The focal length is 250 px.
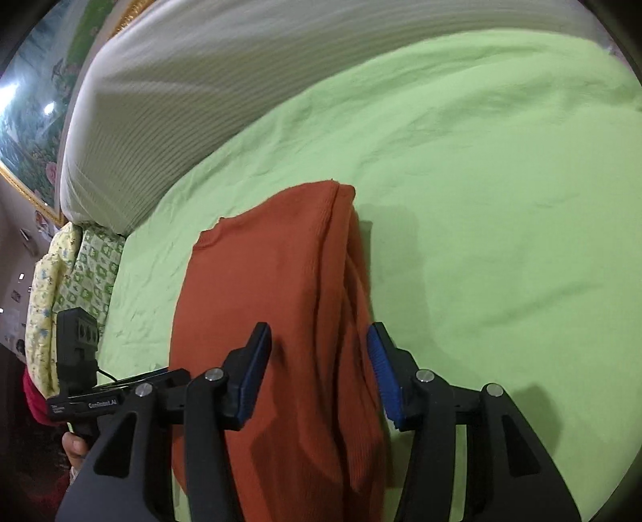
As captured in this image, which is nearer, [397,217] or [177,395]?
[177,395]

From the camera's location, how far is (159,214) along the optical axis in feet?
1.41

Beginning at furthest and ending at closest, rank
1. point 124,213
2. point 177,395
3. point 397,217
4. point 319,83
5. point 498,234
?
point 124,213
point 319,83
point 397,217
point 498,234
point 177,395

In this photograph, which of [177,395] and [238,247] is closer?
[177,395]

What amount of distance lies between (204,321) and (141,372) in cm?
27.9

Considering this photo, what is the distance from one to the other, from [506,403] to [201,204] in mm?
407

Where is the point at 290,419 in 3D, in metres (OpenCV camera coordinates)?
(-0.015, 0.079, 0.105)

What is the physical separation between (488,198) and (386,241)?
68 mm

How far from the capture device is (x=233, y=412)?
0.06m

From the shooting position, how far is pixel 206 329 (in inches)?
6.73

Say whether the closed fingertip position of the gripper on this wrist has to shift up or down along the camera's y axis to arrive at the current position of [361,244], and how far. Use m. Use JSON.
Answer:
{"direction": "up", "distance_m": 0.048}

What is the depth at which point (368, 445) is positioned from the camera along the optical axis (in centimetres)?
9.3

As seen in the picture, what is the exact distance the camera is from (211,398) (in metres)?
0.06

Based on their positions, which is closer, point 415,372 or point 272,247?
point 415,372

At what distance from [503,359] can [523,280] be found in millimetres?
38

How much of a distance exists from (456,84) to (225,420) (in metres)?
0.27

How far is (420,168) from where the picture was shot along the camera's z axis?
0.484ft

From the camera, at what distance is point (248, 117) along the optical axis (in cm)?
28.7

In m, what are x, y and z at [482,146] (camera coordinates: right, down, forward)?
(0.108, -0.077, 0.123)

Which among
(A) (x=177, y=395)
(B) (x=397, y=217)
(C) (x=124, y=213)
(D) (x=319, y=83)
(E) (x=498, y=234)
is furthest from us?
(C) (x=124, y=213)

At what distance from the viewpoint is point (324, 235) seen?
0.13m

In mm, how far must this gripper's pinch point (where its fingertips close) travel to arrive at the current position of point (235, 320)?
63

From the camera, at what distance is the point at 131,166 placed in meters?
0.34

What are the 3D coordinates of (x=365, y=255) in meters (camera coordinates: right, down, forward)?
(0.028, -0.005, 0.148)

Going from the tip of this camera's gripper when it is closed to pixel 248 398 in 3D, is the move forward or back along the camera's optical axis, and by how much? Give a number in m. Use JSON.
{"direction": "back", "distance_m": 0.055}

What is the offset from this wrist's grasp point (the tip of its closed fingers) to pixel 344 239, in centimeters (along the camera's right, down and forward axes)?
(1.3, -4.9, 0.6)

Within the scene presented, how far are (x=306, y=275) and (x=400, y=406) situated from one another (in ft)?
0.26
